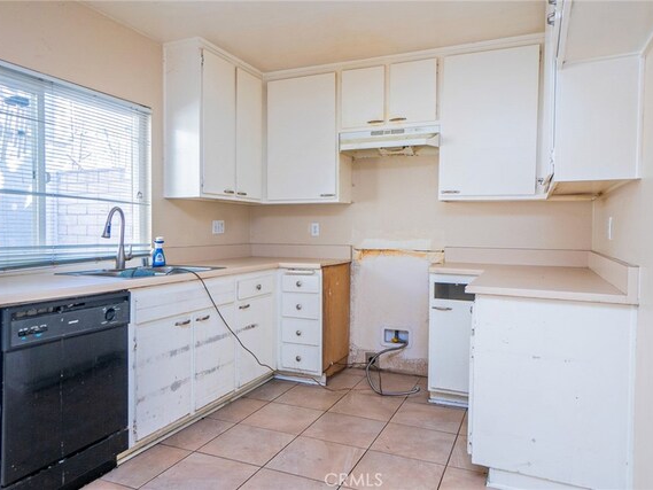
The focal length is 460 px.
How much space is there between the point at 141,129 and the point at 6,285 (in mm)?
1399

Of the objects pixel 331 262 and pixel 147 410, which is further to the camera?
pixel 331 262

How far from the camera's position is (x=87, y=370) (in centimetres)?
187

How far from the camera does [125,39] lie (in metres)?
2.70

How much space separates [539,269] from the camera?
2.92m

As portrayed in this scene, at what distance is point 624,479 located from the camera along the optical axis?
1785mm

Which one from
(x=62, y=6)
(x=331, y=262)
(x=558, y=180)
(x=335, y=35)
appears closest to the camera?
(x=558, y=180)

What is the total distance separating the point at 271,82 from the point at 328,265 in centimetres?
153

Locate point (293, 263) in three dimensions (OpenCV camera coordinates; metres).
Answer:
(-0.24, 0.13, 3.29)

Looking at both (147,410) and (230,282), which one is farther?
(230,282)

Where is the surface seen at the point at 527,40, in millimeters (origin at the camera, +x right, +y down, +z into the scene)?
(1254, -1277, 2883)

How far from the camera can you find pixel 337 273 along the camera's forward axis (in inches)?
137

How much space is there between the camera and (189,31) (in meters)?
2.82

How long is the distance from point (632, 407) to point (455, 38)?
2.30 meters

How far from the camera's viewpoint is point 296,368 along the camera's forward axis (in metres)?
3.28

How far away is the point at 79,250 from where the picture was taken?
247 centimetres

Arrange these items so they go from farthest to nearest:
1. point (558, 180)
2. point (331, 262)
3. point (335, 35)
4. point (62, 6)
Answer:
point (331, 262) > point (335, 35) > point (62, 6) > point (558, 180)

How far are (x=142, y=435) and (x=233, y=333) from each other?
82cm

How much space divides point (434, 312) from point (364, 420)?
0.81 m

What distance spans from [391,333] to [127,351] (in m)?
2.10

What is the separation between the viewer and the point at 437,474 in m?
2.09

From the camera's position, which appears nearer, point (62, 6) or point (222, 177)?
point (62, 6)

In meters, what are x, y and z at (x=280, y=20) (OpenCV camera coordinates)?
(-0.27, -1.32, 2.67)
